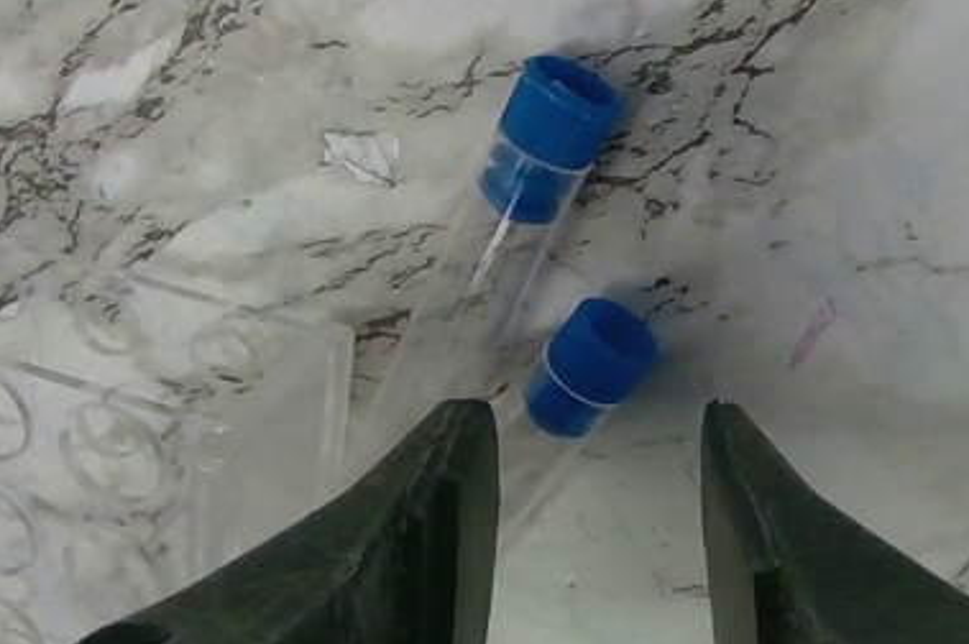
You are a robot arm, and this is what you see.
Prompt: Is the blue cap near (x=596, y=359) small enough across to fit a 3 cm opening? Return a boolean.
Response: True

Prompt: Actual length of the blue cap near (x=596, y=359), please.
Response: 2.0 cm, roughly.

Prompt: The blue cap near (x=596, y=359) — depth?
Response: Somewhere near 14.6 cm.

